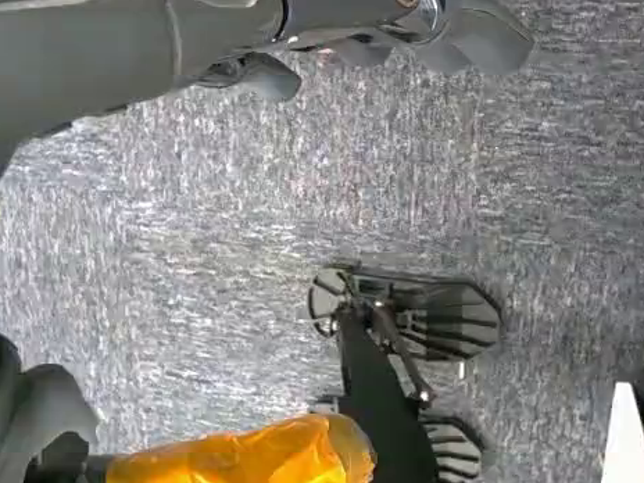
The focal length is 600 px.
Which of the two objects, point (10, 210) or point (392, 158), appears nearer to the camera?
point (392, 158)

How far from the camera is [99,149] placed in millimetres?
844

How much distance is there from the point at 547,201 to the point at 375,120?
0.700 feet

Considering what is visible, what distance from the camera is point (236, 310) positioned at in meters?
0.832

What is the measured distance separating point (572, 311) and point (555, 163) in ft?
0.557

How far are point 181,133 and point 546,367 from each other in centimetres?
53.9

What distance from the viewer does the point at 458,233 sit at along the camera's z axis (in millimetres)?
676

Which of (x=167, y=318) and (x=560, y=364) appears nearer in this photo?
(x=560, y=364)

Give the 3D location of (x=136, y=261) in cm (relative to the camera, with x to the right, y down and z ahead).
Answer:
(-26.2, 2.7, 87.4)

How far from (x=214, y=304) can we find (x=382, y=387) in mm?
394

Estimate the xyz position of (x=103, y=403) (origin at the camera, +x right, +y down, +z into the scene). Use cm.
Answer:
(-34.5, 25.6, 98.9)

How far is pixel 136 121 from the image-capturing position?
80.8 cm

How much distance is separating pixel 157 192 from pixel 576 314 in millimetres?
558

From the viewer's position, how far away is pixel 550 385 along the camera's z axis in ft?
2.249

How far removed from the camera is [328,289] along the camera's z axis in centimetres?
75.0

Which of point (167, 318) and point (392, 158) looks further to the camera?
point (167, 318)

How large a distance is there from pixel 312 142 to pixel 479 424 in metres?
0.404

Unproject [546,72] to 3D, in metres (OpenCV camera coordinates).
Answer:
(0.232, -0.175, 0.590)

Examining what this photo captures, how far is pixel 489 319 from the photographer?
68.3 centimetres

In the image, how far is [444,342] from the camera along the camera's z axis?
2.320ft

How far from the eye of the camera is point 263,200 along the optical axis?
2.512ft
